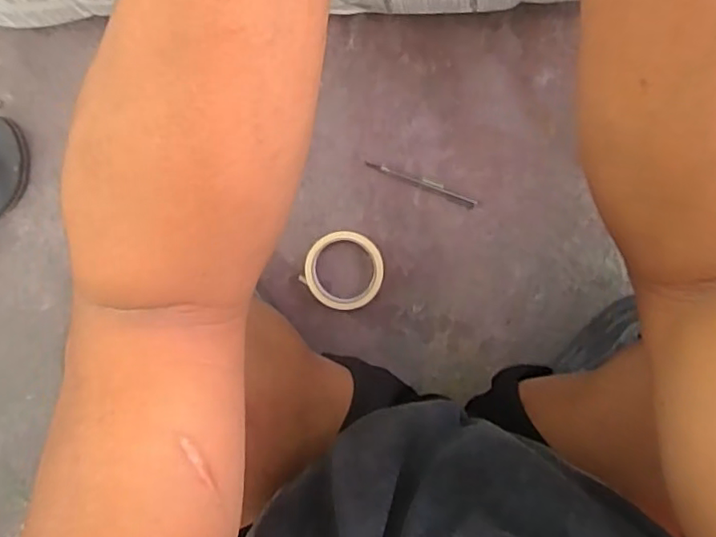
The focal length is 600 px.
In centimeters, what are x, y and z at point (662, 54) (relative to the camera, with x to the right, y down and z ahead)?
(10.4, -7.3, 20.8)

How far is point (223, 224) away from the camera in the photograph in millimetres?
234

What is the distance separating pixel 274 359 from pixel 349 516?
14.9 cm

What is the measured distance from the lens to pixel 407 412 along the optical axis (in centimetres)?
41.6

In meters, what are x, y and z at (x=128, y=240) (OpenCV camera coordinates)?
(-0.089, -0.011, 0.232)

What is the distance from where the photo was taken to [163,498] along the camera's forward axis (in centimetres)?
22.3

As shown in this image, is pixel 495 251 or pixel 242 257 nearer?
pixel 242 257

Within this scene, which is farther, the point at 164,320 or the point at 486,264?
the point at 486,264

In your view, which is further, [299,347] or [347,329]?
[347,329]

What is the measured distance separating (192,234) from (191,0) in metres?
0.089

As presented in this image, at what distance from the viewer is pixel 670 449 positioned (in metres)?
0.268

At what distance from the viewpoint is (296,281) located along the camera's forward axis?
2.536 ft

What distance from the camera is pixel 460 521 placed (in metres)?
0.305

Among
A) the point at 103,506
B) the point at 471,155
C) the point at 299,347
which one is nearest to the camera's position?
the point at 103,506

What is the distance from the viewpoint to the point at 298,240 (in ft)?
2.521

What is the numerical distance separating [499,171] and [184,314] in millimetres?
553

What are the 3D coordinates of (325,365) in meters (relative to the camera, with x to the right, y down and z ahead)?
(-0.027, 0.080, 0.496)

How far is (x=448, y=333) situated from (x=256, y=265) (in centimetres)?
53.0

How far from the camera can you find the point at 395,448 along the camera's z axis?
0.362 meters

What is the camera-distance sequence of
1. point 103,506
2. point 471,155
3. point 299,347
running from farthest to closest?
point 471,155
point 299,347
point 103,506

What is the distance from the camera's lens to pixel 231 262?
256 mm

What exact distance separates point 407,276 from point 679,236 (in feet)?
1.661

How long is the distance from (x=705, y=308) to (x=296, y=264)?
553mm
